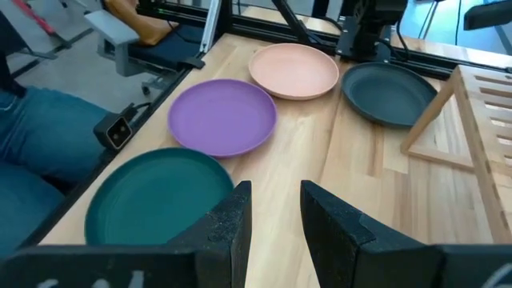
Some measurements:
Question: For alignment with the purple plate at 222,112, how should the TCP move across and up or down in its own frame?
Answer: 7.3 cm left, then 6.0 cm down

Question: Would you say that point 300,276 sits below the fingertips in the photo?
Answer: yes

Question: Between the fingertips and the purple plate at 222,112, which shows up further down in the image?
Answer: the fingertips

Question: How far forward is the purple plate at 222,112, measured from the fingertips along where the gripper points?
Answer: 39.9 cm

